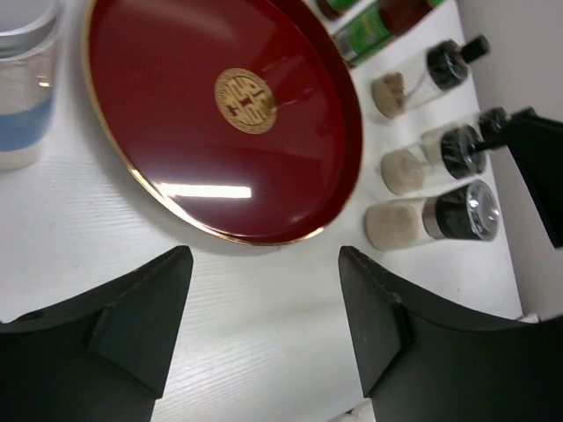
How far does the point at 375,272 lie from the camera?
0.107m

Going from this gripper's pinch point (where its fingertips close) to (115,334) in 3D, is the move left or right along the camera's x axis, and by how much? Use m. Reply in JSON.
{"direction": "left", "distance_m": 0.033}

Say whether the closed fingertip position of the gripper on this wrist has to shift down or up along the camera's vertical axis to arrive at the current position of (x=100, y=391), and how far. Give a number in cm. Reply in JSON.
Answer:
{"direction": "down", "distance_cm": 2.2}

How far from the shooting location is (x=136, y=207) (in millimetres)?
273

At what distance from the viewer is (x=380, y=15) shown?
381mm

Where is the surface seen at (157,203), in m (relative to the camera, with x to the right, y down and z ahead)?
(-0.097, -0.010, 0.283)

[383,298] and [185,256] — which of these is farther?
[185,256]

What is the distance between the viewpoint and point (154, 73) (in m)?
0.296

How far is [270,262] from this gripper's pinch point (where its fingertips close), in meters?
0.192

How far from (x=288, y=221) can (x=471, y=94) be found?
569 mm

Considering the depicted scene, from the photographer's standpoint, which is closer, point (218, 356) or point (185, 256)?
point (185, 256)

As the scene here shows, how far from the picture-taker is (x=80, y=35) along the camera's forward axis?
0.882ft

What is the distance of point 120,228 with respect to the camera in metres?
0.263

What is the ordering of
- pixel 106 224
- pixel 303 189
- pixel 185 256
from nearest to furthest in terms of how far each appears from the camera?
pixel 185 256
pixel 106 224
pixel 303 189

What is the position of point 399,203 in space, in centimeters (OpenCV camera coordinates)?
(14.7, -1.4, 40.2)

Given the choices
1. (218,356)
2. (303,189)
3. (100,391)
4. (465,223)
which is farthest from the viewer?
(303,189)

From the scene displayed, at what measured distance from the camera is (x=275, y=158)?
360 mm

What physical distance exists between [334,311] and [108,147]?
276mm

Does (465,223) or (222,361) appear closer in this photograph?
(222,361)

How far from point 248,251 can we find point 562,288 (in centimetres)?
66.9

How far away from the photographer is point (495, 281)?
61.6cm

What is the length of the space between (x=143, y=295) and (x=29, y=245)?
0.183 metres

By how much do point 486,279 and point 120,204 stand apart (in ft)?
1.985

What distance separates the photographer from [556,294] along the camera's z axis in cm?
65.8

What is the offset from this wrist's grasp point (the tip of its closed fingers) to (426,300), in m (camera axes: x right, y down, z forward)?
(0.043, 0.005, -0.064)

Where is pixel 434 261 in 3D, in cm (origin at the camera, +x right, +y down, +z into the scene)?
(23.7, 6.8, 50.9)

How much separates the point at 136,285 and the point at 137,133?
21.5 centimetres
